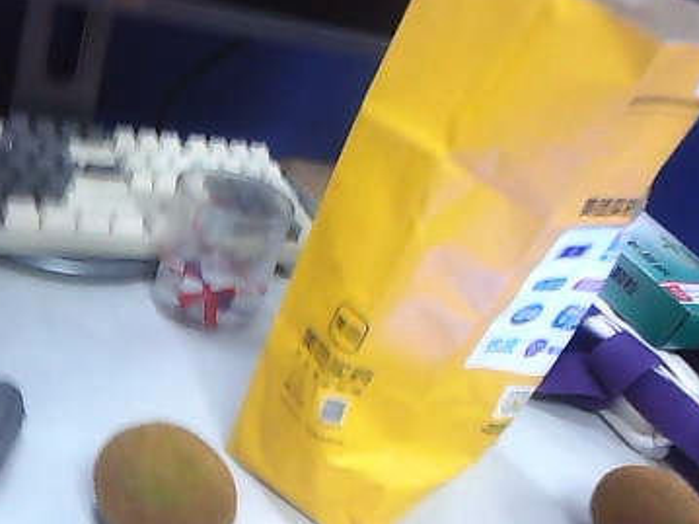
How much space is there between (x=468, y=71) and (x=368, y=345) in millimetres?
125

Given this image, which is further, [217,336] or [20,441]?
[217,336]

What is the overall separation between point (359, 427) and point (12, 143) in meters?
0.358

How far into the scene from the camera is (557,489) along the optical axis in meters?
0.555

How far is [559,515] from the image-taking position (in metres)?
0.531

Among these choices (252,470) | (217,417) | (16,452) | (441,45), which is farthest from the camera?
(217,417)

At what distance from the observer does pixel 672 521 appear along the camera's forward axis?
485 mm

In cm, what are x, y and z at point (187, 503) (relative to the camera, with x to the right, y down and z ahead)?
(-7.0, 10.5, 37.4)

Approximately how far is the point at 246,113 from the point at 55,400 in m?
0.409

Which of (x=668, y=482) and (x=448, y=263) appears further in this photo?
(x=668, y=482)

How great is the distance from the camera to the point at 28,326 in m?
0.522

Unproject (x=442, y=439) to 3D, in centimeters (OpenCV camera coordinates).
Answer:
(4.6, 8.8, 43.8)

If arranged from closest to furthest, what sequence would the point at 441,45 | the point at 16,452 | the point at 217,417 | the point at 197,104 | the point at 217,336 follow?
1. the point at 441,45
2. the point at 16,452
3. the point at 217,417
4. the point at 217,336
5. the point at 197,104

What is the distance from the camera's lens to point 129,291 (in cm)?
59.9

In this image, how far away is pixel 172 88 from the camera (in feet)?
2.492

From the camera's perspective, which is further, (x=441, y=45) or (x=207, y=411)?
(x=207, y=411)

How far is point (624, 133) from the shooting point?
13.70 inches

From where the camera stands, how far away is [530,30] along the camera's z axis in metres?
0.346

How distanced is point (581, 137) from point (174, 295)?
314mm

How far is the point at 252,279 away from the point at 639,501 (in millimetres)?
264

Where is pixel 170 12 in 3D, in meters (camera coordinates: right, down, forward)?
(-0.118, -0.163, 0.586)

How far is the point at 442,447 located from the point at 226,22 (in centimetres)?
33.3

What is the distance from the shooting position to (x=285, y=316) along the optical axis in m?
0.434
